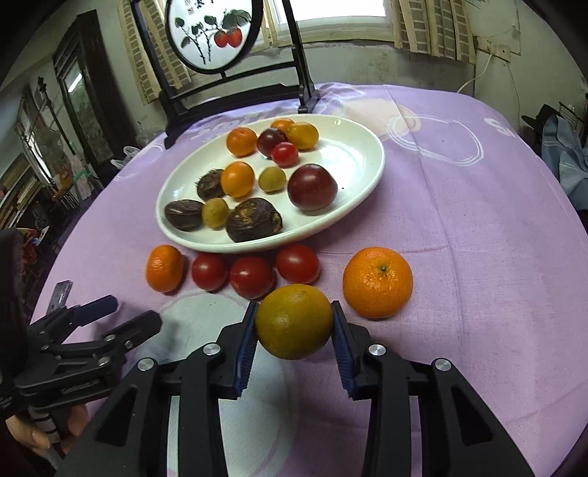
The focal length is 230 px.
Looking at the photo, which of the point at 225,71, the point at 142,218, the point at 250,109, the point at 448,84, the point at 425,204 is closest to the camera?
the point at 425,204

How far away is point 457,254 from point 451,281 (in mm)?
26

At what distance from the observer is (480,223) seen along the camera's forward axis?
156 mm

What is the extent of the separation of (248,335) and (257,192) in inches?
6.83

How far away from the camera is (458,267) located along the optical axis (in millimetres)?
141

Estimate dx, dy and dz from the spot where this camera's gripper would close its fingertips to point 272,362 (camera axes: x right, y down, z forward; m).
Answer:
(-0.016, 0.036, 0.004)

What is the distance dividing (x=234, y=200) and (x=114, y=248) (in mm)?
199

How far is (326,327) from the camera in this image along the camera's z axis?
10.2 cm

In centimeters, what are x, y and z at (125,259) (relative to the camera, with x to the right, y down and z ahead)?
(-21.4, 1.3, 22.6)

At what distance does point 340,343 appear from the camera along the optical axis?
0.299ft

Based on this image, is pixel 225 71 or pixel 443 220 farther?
pixel 225 71

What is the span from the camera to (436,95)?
1.091ft

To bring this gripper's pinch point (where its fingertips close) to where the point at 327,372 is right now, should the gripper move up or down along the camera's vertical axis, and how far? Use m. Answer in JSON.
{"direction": "down", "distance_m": 0.039}

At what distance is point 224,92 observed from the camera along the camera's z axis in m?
0.928

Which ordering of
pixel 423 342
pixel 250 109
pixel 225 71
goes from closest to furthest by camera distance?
pixel 423 342 → pixel 225 71 → pixel 250 109

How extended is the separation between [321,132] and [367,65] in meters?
0.816

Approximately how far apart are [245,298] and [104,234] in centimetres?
30.8

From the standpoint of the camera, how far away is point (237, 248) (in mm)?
149

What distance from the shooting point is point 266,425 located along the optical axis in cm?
10.7

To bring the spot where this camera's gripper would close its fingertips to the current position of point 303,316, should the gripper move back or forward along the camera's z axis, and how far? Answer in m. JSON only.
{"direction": "back", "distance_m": 0.031}

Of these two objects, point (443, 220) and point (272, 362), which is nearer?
point (272, 362)

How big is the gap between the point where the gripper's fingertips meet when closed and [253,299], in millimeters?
47

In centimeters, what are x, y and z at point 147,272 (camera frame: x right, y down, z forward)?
(-13.2, 2.0, 17.0)

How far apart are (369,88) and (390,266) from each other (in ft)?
1.524

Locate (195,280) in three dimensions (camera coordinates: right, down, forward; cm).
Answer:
(-7.9, 2.5, 16.6)

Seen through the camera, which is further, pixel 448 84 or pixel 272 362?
pixel 448 84

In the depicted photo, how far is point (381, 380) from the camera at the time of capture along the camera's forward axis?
61mm
